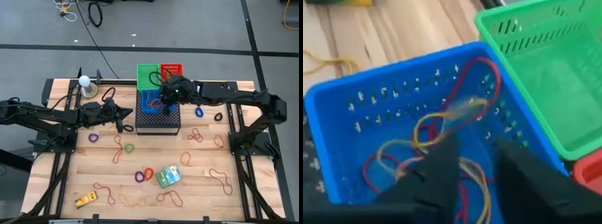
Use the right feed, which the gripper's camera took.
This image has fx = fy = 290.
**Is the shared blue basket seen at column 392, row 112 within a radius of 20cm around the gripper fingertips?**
Yes

